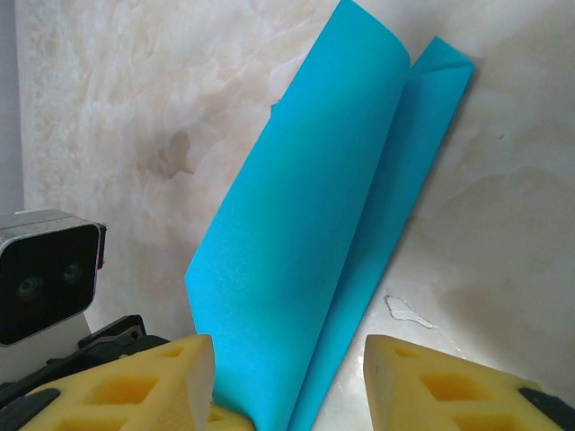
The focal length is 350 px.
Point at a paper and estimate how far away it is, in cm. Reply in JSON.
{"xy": [308, 222], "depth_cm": 10.1}
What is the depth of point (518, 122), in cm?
8.9
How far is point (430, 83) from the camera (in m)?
0.099
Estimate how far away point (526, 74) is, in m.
0.087
